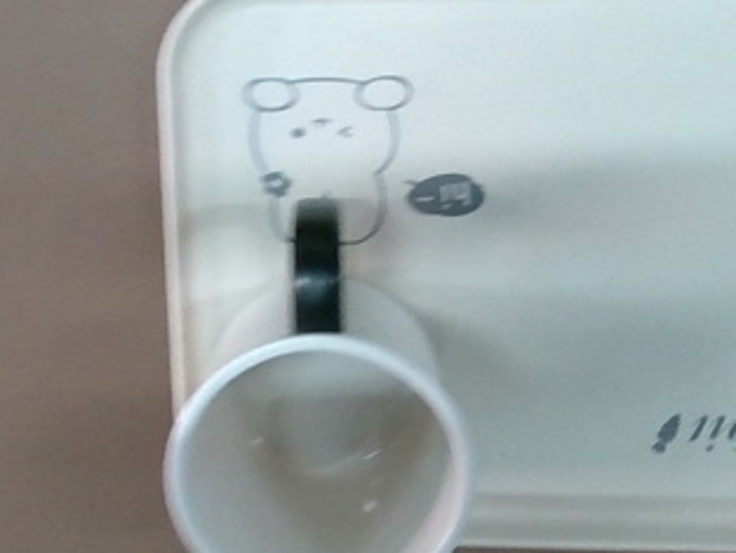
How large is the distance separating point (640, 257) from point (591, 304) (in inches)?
0.97

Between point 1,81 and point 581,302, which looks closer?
point 1,81

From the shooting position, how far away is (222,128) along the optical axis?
33.3 centimetres

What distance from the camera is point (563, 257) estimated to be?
35.3 cm

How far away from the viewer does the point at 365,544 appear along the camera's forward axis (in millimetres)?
326

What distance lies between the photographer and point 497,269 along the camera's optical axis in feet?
1.158

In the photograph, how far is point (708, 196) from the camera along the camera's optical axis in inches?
13.73

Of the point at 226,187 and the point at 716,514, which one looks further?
the point at 716,514

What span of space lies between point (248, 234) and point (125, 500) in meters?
0.128

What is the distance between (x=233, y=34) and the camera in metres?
0.325

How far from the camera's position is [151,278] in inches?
13.77

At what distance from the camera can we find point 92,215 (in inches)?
13.45

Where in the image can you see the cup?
(316, 464)

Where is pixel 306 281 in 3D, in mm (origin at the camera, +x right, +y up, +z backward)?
(-19, -1, -276)

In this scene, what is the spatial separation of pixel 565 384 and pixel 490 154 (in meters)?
0.095

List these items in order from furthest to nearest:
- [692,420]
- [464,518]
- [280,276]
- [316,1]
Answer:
[692,420]
[280,276]
[316,1]
[464,518]

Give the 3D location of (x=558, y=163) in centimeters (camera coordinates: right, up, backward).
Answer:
(6.7, 4.1, -34.3)

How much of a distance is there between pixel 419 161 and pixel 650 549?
0.608 ft
